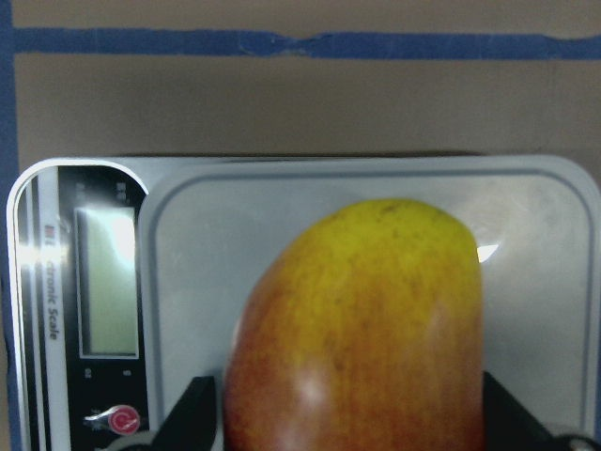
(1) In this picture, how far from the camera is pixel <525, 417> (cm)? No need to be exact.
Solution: 11 cm
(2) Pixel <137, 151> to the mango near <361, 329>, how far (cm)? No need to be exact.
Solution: 12 cm
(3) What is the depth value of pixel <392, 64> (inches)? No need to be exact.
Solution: 7 in
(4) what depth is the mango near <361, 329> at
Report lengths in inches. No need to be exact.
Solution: 4 in
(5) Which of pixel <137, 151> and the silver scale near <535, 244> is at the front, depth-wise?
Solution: the silver scale near <535, 244>
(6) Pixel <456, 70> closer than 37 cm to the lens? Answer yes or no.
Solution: yes
